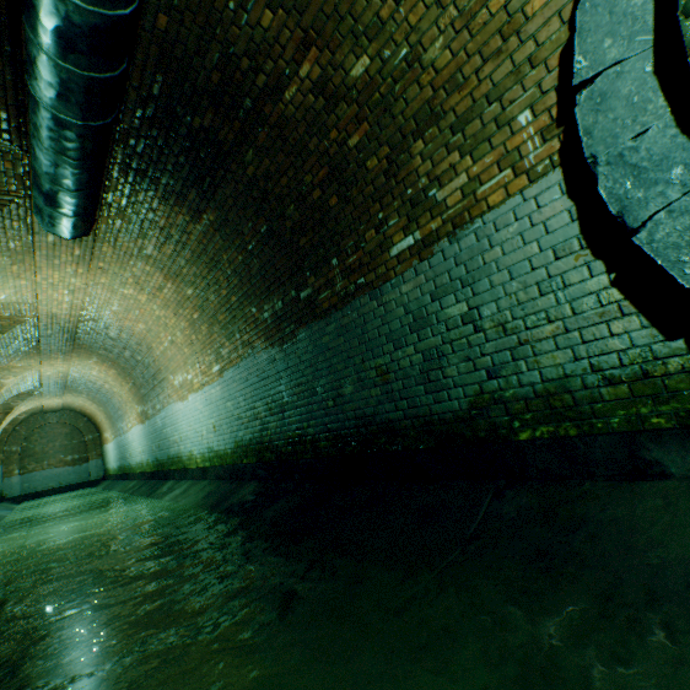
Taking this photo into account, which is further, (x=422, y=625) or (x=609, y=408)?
(x=609, y=408)

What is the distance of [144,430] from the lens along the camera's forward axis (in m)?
12.9

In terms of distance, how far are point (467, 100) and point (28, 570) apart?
7185mm

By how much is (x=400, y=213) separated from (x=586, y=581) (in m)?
2.91

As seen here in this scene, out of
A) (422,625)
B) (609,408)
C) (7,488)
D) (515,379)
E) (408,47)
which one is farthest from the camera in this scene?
(7,488)

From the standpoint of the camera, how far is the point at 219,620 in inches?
98.1

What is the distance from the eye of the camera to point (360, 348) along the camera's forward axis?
4.14 meters

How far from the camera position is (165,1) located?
3.31m

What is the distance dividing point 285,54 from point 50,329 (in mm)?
9507

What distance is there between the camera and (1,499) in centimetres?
1929

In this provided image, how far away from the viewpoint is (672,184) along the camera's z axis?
191 cm

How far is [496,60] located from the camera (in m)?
2.72

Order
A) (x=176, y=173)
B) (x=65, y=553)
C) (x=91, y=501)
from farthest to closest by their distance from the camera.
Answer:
(x=91, y=501)
(x=65, y=553)
(x=176, y=173)

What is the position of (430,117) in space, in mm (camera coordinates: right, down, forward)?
(669, -1802, 3160)

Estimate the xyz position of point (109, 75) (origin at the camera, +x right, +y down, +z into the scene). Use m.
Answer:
(-1.77, -2.02, 2.89)

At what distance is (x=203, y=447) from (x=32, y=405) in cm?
1599

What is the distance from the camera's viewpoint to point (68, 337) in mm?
10418

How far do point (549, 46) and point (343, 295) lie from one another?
8.39ft

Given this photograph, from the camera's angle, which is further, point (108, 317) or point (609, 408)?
point (108, 317)

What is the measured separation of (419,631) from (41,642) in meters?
2.74

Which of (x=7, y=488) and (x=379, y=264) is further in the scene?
(x=7, y=488)

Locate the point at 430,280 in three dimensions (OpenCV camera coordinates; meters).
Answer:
(0.72, -0.55, 3.38)

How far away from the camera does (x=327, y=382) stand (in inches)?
182
